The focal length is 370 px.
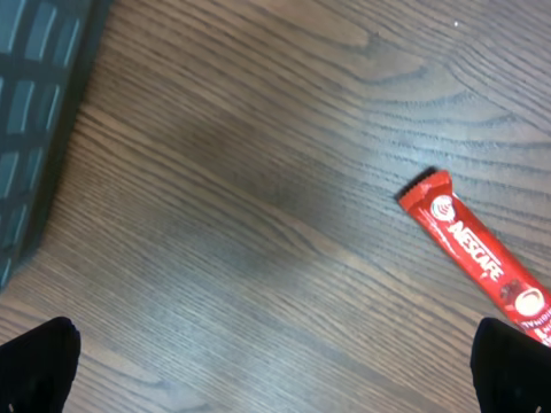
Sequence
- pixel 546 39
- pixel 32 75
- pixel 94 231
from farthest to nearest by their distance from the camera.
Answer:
pixel 94 231, pixel 546 39, pixel 32 75

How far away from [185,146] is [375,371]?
0.680 feet

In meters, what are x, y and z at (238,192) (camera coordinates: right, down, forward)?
(-0.025, -0.010, 0.250)

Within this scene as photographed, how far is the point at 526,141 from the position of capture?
9.08 inches

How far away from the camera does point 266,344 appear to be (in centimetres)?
27.0

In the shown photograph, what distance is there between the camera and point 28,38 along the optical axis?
15.9 cm

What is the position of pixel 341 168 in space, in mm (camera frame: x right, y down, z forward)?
(43, -25, 242)

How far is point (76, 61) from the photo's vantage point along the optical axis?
0.21 metres

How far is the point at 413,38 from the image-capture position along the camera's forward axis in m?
0.23

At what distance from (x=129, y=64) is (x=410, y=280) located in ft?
0.77

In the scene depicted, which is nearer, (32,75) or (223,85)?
(32,75)

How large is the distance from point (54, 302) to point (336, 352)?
214 millimetres

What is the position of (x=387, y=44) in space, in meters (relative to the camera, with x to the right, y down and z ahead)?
(0.068, -0.099, 0.226)

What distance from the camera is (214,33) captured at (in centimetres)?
23.3

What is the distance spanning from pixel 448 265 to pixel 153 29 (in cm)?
24.6

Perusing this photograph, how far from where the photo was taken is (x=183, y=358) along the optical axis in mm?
278

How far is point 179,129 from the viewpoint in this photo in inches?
9.68

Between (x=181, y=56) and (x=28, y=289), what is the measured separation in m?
0.21

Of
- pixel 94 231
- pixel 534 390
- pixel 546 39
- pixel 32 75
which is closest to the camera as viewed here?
pixel 534 390

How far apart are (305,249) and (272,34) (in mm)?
140

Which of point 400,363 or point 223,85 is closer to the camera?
point 223,85

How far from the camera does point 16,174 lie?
19.3 cm
